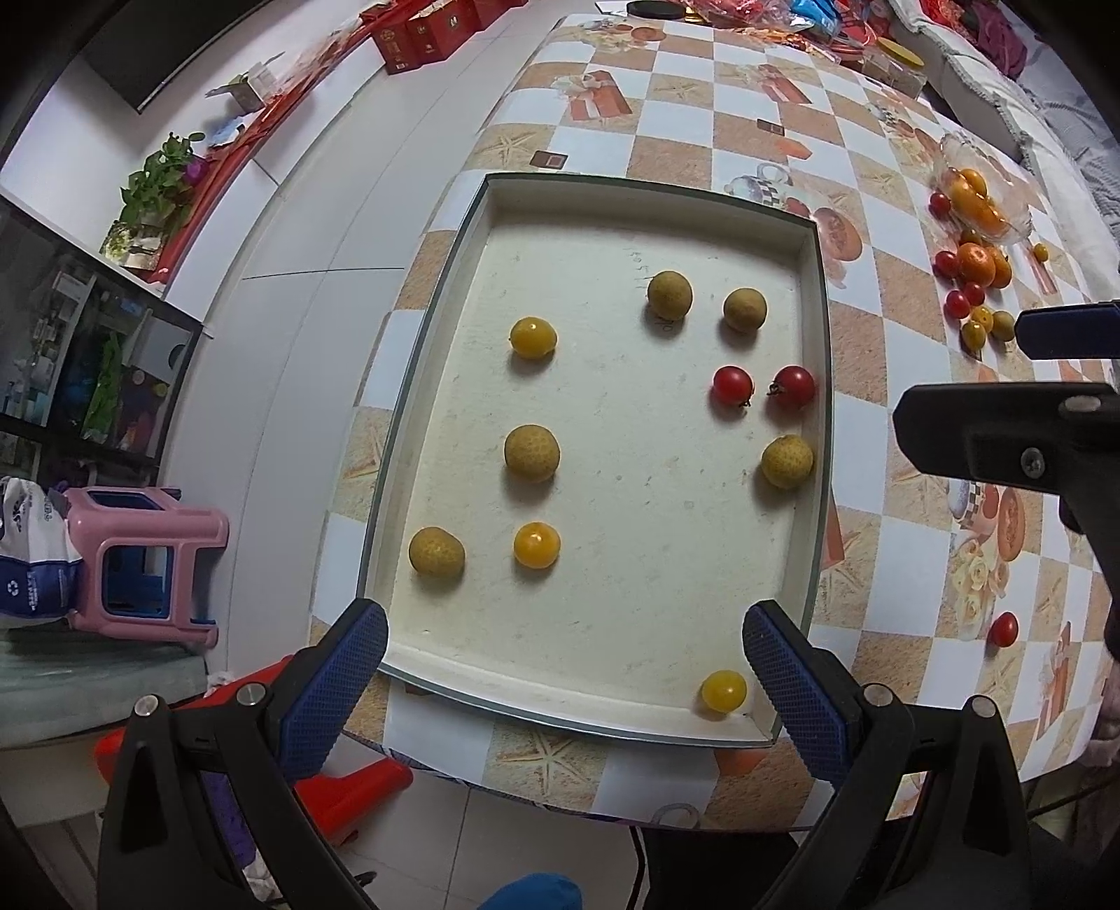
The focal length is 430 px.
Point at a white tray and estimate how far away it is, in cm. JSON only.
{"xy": [666, 516], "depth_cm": 20.8}
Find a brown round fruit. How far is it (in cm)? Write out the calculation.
Position in the image: (530, 446)
Edges: (504, 453), (560, 453)
Span in pixels = 560 − 504 = 56 px
True span ≈ 2.6 cm
Depth = focal length × true span ÷ span in pixels = 430 × 2.6 ÷ 56 = 20.0 cm
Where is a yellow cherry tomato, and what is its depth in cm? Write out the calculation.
Position in the image: (538, 542)
Edges: (533, 568), (540, 522)
Span in pixels = √((540 − 533)² + (568 − 522)²) = 47 px
True span ≈ 2.2 cm
Depth = focal length × true span ÷ span in pixels = 430 × 2.2 ÷ 47 = 20.1 cm
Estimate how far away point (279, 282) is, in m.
0.99
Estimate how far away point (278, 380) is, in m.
0.93
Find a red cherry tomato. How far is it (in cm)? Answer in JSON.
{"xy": [795, 386], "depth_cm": 19.4}
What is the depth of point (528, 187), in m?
0.23
